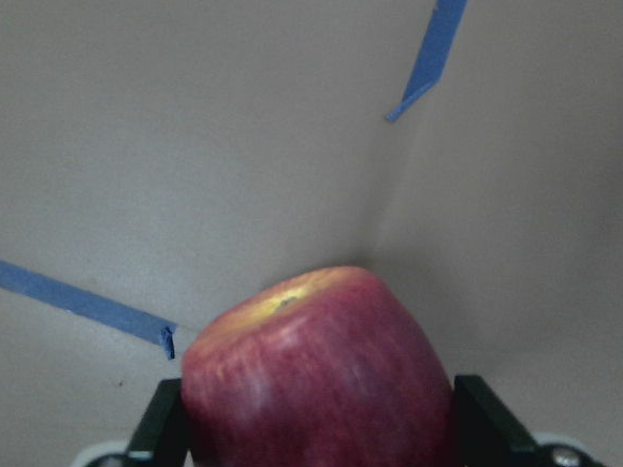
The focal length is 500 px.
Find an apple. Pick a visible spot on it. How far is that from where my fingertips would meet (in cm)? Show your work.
Where the fingertips would meet: at (318, 394), depth: about 16.0 cm
Apple: at (316, 376), depth: about 12.4 cm
Ahead = object depth - fingertip depth = 12.4 - 16.0 = -3.6 cm
Right of the fingertips: about -0.3 cm
Down from the fingertips: about -1.8 cm
Straight-line distance = sqrt(ahead^2 + right^2 + down^2) = sqrt((-3.6)^2 + (-0.3)^2 + (-1.8)^2) = 4.0 cm
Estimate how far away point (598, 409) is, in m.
0.17
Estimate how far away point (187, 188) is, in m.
0.19
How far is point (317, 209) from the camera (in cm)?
18.2
